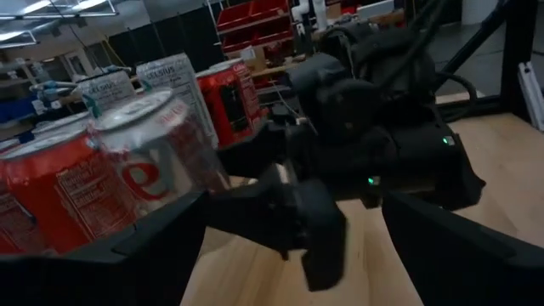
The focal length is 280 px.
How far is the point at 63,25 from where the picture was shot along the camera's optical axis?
4755 mm

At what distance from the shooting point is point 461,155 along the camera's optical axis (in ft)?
0.676

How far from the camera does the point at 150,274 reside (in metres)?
0.066

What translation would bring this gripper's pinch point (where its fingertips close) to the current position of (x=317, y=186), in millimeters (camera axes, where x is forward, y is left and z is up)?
(41, -14, 2)

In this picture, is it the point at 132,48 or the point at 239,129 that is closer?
the point at 239,129

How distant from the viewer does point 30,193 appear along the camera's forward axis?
18.0cm

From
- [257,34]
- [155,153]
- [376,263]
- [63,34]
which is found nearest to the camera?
[155,153]

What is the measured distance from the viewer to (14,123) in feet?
11.733

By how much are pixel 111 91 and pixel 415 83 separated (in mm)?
312

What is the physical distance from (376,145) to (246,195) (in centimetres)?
10.0

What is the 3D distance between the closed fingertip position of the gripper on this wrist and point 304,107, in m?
0.097

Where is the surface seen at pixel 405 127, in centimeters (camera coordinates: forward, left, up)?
(21.4, -10.3, 2.2)

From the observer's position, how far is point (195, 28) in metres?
4.074

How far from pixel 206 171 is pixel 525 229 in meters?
0.406

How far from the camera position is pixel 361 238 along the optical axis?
39.9 cm

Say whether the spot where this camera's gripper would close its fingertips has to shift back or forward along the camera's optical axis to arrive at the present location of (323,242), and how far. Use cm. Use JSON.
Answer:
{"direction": "forward", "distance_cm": 3.1}

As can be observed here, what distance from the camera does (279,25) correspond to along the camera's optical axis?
3474mm

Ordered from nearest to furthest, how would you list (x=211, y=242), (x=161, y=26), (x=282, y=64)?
(x=211, y=242) → (x=282, y=64) → (x=161, y=26)

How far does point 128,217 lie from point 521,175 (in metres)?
0.554

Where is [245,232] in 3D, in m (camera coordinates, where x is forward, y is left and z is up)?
(0.183, 0.019, -0.051)

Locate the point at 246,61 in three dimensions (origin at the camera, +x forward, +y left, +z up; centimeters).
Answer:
(272.2, 26.7, 93.0)

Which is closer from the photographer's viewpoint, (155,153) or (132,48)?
(155,153)

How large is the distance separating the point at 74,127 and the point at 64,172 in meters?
0.102

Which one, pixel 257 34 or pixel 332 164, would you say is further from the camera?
pixel 257 34

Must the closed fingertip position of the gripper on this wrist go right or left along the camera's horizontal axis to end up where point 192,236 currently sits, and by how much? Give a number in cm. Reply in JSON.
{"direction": "left", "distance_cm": 3.7}

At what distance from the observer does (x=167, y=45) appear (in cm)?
428.0

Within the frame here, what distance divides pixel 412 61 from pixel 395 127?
49mm
